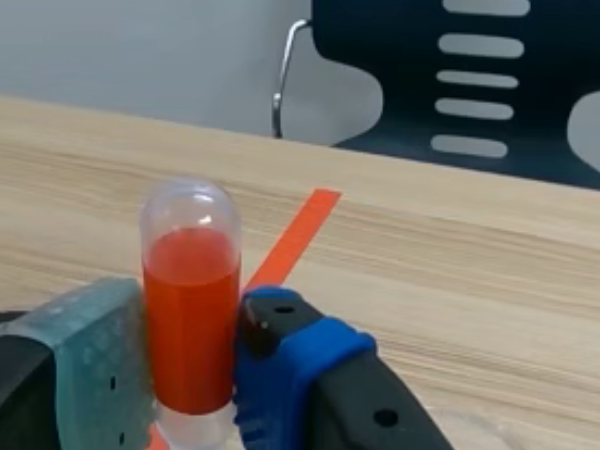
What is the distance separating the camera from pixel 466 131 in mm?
1256

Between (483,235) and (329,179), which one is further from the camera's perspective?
(329,179)

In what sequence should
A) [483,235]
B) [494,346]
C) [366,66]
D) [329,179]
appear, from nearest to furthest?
[494,346] < [483,235] < [329,179] < [366,66]

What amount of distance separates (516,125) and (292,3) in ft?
1.201

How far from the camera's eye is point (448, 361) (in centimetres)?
46.3

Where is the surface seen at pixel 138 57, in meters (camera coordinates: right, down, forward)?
(-0.236, -0.241, 1.254)

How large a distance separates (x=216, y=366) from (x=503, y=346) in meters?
0.390

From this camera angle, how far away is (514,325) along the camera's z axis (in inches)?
19.23

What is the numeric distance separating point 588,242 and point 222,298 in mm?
496

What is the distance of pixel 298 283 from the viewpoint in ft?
1.711

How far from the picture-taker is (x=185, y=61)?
1.275 meters

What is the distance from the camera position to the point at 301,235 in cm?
56.8

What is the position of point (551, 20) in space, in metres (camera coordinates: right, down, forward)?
(0.316, -0.256, 1.106)

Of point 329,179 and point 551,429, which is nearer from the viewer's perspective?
point 551,429

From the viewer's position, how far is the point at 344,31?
1174mm

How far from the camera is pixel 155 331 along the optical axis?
104 millimetres

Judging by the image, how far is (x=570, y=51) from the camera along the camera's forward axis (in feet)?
3.670

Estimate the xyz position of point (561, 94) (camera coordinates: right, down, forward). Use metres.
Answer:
(0.352, -0.174, 1.174)

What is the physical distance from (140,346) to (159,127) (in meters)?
0.611

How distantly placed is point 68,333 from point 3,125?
2.182 ft

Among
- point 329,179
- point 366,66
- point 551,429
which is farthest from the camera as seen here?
point 366,66

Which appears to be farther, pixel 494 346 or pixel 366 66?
pixel 366 66

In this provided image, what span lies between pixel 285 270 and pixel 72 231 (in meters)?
0.152
